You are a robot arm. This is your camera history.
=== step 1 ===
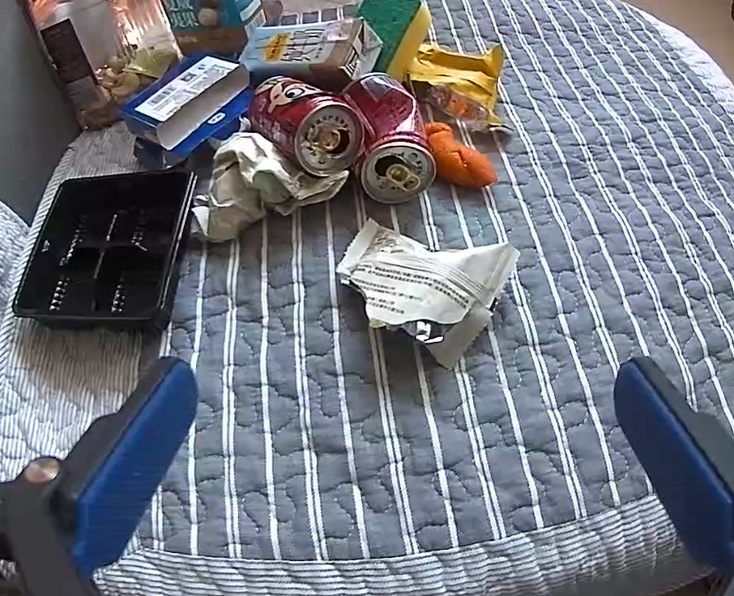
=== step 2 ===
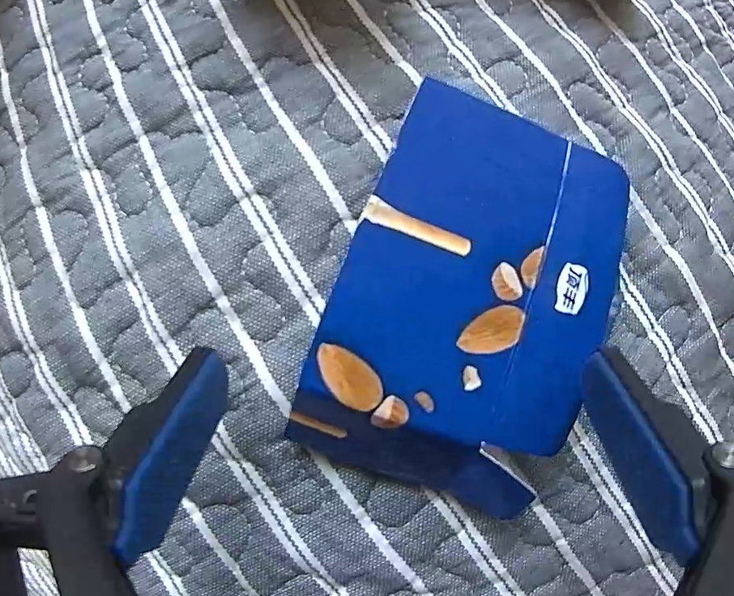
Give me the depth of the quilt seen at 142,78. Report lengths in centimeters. The picture puts the quilt seen at 142,78 at a depth of 14.6 centimeters.
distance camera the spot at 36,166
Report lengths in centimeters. Relative to the camera, the spot at 36,166 sits at a depth of 14.1 centimeters.
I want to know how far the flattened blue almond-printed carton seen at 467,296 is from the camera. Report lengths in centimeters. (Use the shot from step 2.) As far as I can tell, the flattened blue almond-printed carton seen at 467,296 is 12.2 centimeters from the camera.
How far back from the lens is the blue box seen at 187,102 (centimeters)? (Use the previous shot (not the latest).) As far as I can tell, the blue box seen at 187,102 is 33.6 centimeters from the camera.
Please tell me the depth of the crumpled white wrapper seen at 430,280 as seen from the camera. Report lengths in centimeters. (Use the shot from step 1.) The picture puts the crumpled white wrapper seen at 430,280 at a depth of 26.6 centimeters.
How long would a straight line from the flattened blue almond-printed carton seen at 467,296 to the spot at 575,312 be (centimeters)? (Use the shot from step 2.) The segment joining the flattened blue almond-printed carton seen at 467,296 and the spot at 575,312 has a length of 3.1 centimeters.
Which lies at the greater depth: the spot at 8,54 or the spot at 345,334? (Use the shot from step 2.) Of the two, the spot at 8,54 and the spot at 345,334, the farther is the spot at 8,54.
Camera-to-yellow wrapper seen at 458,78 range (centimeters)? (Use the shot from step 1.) The yellow wrapper seen at 458,78 has a depth from the camera of 37.3 centimeters.
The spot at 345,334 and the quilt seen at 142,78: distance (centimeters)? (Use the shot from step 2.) A string stretched from the spot at 345,334 to the quilt seen at 142,78 would measure 11.2 centimeters.
